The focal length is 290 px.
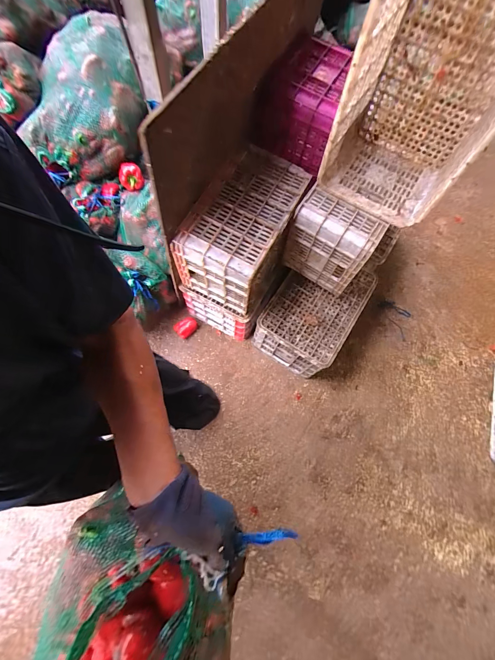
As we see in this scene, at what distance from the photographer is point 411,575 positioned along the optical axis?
3.945ft

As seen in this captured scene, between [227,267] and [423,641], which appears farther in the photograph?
[423,641]

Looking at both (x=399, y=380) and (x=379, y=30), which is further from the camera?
(x=399, y=380)

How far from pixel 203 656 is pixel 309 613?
937 millimetres

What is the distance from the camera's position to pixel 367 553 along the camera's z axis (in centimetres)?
122.1

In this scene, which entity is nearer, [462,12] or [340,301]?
[462,12]

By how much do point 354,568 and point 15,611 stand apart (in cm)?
132.1

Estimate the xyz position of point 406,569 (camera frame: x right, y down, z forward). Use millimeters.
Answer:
(672, 1008, 1208)

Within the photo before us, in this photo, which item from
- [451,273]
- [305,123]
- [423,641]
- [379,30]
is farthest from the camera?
[451,273]

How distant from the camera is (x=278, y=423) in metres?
1.352

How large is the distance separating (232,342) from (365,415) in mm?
737

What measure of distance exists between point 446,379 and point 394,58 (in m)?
1.352

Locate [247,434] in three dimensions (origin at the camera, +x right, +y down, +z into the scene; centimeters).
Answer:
(0.1, 48.3, 132.9)

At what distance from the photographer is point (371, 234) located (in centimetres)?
92.5

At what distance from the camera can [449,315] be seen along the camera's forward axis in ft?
5.169

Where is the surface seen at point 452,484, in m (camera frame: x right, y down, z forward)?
(0.934, 0.705, 1.307)

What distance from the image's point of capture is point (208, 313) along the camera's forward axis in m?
1.353

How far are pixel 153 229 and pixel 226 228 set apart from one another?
387mm

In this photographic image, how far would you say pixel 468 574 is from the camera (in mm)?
1207

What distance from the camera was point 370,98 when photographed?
2.994ft

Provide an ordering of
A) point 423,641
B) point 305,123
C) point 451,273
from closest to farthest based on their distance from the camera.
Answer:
point 305,123 < point 423,641 < point 451,273

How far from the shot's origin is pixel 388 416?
138.4 centimetres

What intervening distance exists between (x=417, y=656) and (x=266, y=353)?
1320 millimetres
